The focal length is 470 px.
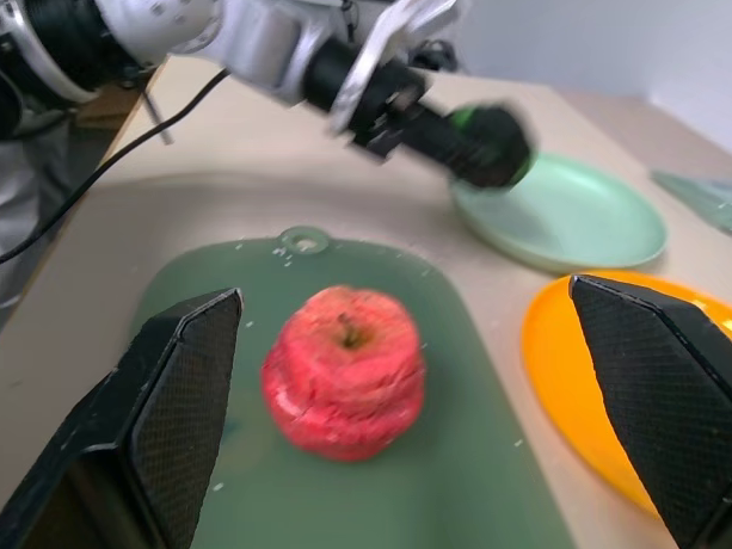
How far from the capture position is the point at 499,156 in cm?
30.5

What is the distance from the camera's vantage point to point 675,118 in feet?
2.379

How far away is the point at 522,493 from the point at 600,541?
0.125 feet

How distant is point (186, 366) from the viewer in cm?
7.0

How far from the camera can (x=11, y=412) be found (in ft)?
0.744

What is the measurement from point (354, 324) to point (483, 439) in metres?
0.100

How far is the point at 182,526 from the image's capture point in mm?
67

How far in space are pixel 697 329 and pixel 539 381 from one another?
222mm

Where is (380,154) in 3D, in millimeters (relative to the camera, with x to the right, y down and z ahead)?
(10, -84, 330)

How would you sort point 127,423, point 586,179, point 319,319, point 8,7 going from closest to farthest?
point 127,423 < point 319,319 < point 8,7 < point 586,179

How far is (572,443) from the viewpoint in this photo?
0.250 metres

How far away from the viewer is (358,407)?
0.631ft

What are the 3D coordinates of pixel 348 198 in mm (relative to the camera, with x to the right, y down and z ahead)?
(-16, -67, 416)

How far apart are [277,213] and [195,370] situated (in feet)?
1.050

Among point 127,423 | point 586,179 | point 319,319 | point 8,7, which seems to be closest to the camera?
point 127,423

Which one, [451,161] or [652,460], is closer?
[652,460]

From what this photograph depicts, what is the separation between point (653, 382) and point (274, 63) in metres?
0.283

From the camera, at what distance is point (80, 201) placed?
0.360 m

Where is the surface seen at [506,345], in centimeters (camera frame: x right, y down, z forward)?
(9.1, 4.6, 30.7)

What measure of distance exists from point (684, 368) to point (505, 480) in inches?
7.48

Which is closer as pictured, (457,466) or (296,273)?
(457,466)

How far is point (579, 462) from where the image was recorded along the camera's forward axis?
0.248 meters

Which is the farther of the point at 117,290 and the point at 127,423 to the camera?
the point at 117,290
